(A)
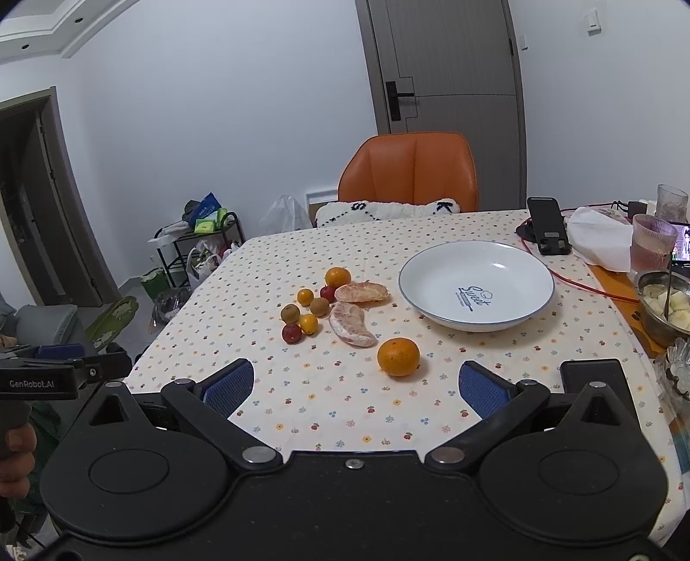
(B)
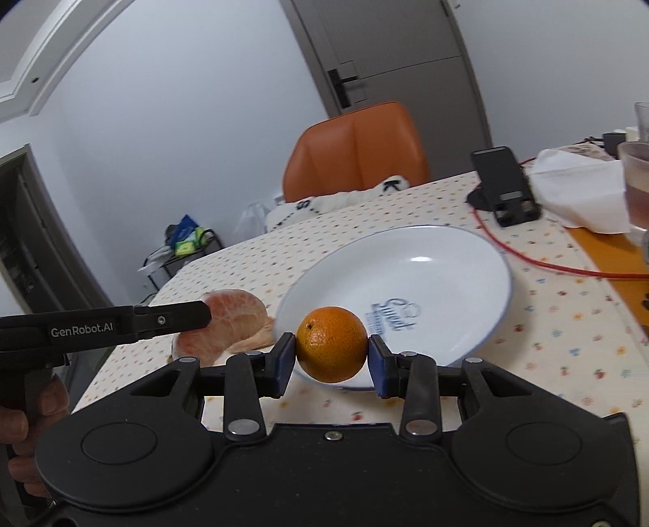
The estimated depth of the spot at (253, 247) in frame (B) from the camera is 570 millimetres.
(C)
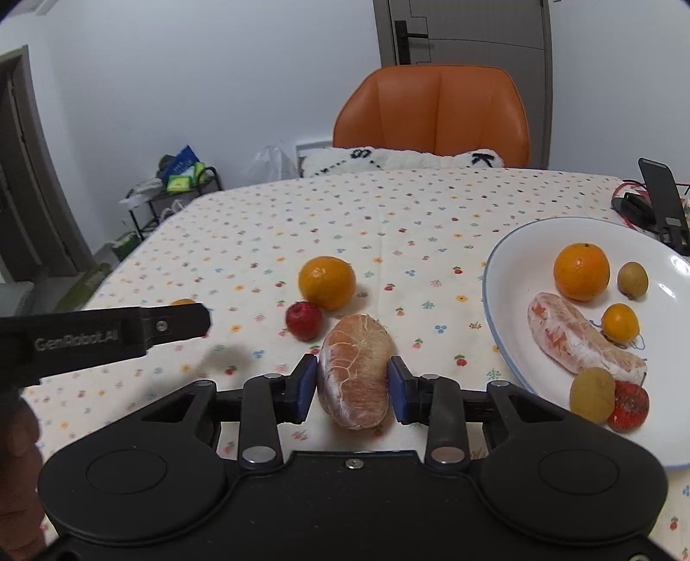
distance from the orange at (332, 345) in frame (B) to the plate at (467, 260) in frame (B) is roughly 185 millimetres
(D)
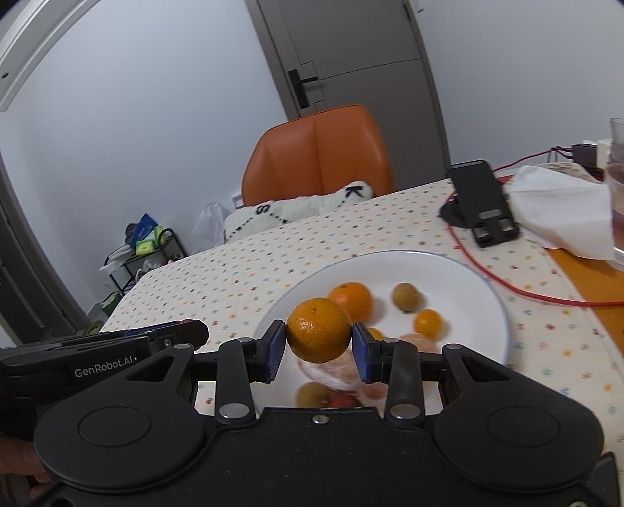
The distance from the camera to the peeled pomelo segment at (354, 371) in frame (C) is 122 millimetres.
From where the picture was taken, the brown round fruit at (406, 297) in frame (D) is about 247 millimetres away.
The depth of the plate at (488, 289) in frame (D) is 202 millimetres.
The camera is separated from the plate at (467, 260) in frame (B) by 259 millimetres.
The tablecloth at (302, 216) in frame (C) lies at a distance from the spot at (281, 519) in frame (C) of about 334 millimetres.
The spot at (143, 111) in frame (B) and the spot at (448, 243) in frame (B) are 2138 millimetres apart.
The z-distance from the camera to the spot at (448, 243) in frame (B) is 283 millimetres.
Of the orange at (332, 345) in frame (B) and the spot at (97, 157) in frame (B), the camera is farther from the spot at (97, 157) in frame (B).
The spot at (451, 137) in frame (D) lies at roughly 1471 millimetres from the camera.
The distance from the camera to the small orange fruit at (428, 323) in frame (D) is 213 millimetres.
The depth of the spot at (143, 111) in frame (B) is 1538 millimetres.
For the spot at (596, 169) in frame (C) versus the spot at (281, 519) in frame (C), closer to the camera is the spot at (281, 519) in frame (C).
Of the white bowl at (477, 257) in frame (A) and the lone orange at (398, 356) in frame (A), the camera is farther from the white bowl.
